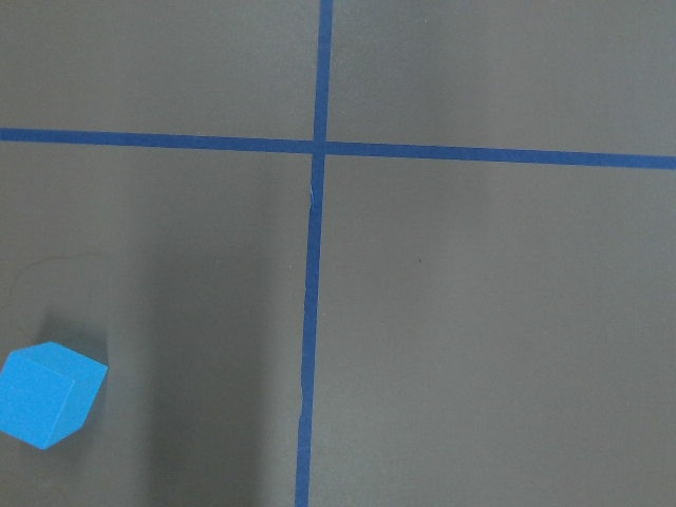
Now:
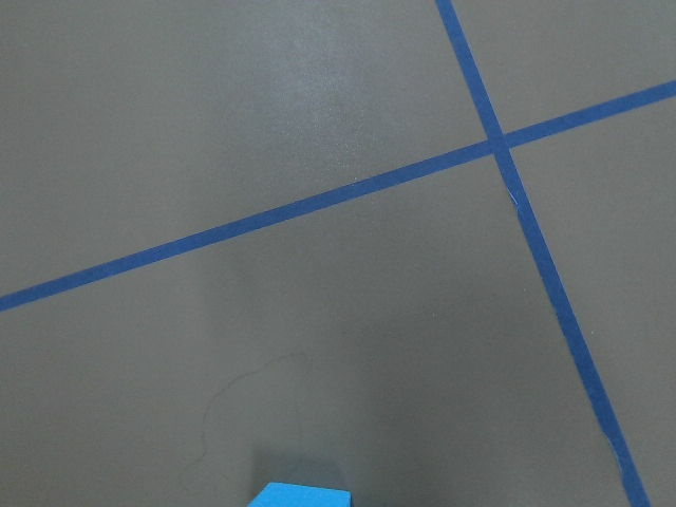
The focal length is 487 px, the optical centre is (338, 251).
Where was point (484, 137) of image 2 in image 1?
[311, 138]
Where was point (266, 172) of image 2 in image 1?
[129, 100]
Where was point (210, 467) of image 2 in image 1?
[10, 316]
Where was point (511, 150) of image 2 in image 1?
[326, 156]
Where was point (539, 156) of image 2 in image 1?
[344, 169]
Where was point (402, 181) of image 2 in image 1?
[234, 149]
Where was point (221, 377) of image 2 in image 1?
[39, 252]
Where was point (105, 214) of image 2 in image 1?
out of view
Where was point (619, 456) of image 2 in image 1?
[305, 403]
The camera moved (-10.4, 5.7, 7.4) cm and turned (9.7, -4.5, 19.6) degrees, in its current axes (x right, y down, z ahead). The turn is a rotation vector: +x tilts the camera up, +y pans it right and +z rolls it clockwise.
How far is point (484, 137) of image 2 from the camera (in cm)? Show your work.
In image 1: (311, 138)
Lens distortion: small
With the camera's turn undone = (311, 138) rotated by (-9.7, 4.5, -19.6) degrees = (327, 230)
Shift in x = 327 − 484 = -157 px
Pixels from centre = 327 − 338 = -11 px
Depth = (focal length × move right − pixels from centre × move ahead) / shift = (487 × (-10.4) − (-11) × 7.4) / (-157) = (-5064.8 − (-81.4)) / (-157) = -4983.4 / (-157) = 31.7 cm
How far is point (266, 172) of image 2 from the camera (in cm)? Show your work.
In image 1: (129, 100)
Lens distortion: small
With the camera's turn undone = (129, 100) rotated by (-9.7, 4.5, -19.6) degrees = (154, 256)
Shift in x = 154 − 266 = -112 px
Pixels from centre = 154 − 338 = -184 px
Depth = (focal length × move right − pixels from centre × move ahead) / shift = (487 × (-10.4) − (-184) × 7.4) / (-112) = (-5064.8 − (-1361.6)) / (-112) = -3703.2 / (-112) = 33.1 cm
